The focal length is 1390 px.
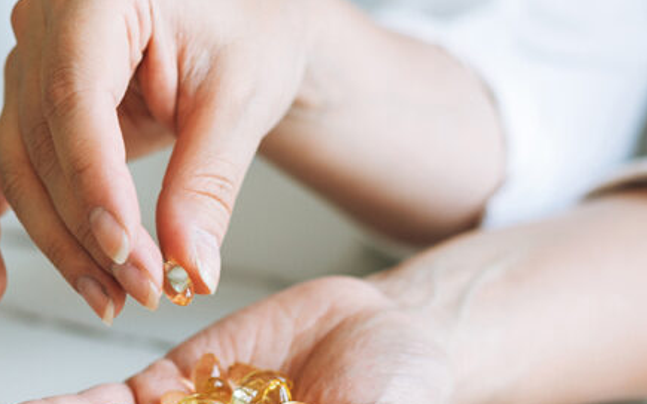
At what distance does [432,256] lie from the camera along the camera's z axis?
1.01 meters

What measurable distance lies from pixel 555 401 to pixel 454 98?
320 mm

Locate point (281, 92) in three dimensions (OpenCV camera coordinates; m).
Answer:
(-0.03, -0.07, 0.90)

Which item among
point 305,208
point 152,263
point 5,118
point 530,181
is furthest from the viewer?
point 305,208

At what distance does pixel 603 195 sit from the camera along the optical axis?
3.79 ft

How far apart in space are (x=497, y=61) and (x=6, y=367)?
1.72ft

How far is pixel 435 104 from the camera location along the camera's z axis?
1162 mm

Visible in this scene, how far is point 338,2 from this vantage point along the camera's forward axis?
1.03 metres

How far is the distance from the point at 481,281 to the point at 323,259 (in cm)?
33

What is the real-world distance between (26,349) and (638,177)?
50 centimetres

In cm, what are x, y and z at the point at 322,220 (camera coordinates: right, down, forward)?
(0, 2, 143)

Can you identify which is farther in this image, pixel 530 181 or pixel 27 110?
pixel 530 181

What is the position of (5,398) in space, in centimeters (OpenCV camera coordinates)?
(-23, 14, 97)

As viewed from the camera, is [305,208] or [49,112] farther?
[305,208]

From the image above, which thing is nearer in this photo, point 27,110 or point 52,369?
point 27,110

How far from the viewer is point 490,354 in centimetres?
92

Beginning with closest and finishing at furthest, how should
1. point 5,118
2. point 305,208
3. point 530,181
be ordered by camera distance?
point 5,118 < point 530,181 < point 305,208

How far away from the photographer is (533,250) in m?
1.04

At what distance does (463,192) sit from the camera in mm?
1194

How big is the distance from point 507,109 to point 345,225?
0.25 m

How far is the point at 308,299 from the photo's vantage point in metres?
0.88

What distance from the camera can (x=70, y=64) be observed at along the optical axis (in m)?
0.76

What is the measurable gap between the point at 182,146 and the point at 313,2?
9.3 inches
